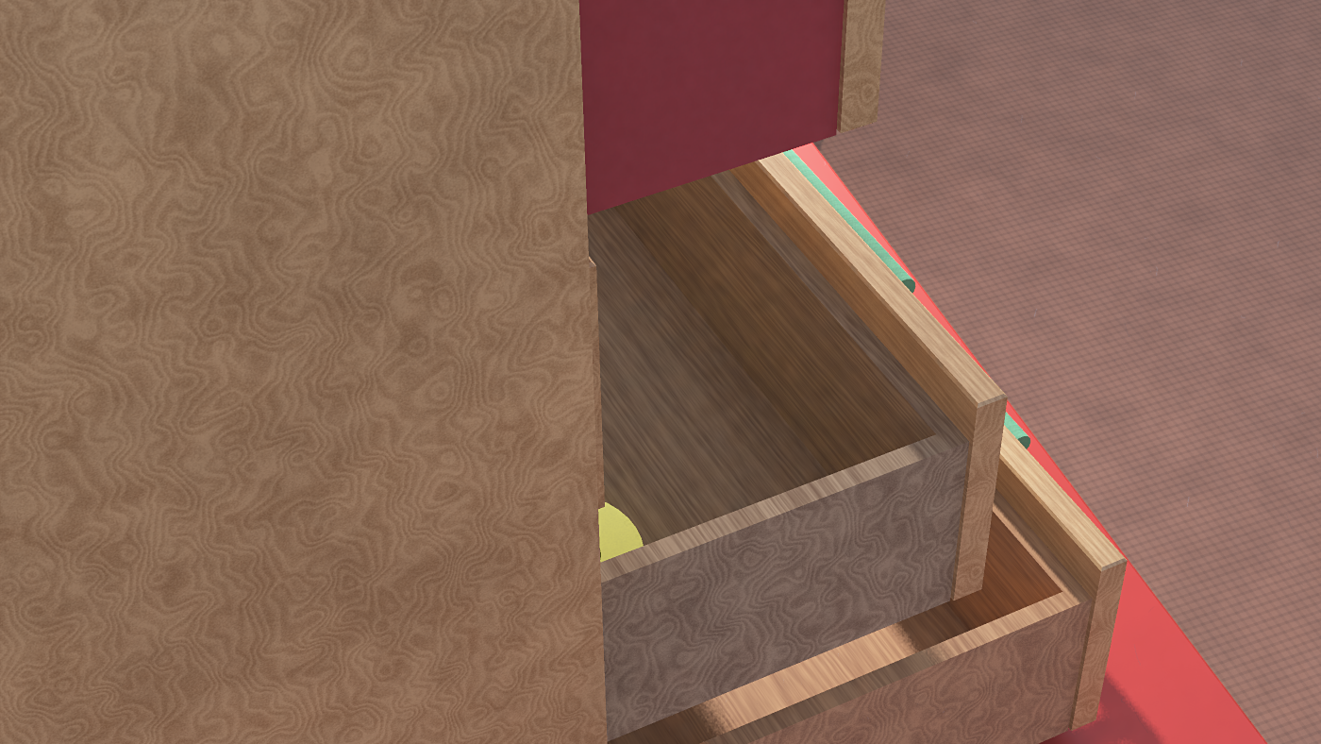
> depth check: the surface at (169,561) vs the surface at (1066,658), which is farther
The surface at (1066,658).
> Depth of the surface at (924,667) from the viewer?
0.817 m.
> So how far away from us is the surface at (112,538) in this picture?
0.558 m.
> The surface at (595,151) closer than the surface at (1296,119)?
Yes.
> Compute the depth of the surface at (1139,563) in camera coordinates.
2.088 m.
